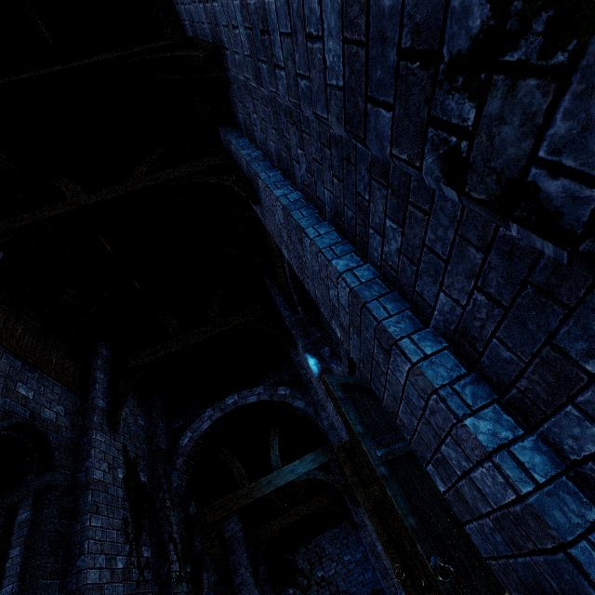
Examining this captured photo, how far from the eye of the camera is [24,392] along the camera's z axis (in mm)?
5016

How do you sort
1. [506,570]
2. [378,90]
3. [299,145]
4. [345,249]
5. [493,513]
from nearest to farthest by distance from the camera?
[378,90], [493,513], [506,570], [345,249], [299,145]

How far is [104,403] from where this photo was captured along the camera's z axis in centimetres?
659

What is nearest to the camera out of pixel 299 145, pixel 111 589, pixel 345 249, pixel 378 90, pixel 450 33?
pixel 450 33

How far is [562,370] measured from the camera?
1.19 meters

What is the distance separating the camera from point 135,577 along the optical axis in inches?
228

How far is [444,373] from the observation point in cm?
174

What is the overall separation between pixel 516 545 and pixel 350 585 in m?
16.1

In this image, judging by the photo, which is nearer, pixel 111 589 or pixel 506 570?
pixel 506 570

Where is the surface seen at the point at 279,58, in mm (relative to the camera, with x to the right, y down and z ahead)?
(-113, -1491, 1853)

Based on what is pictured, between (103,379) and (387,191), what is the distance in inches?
301

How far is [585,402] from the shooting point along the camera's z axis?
3.79ft

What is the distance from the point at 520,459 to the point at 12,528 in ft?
20.5

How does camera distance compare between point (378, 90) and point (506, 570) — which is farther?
point (506, 570)

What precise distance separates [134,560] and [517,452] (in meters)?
7.74

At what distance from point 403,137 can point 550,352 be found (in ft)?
3.43

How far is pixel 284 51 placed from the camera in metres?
1.75

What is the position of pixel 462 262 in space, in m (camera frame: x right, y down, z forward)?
(0.82, -0.17, 1.48)

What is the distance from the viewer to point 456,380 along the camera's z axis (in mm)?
1699

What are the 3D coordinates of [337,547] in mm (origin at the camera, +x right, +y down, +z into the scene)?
(1877, 11583, 13805)

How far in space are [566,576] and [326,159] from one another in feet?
8.93

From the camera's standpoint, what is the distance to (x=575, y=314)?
1.06 metres

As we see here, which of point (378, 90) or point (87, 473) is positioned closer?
point (378, 90)
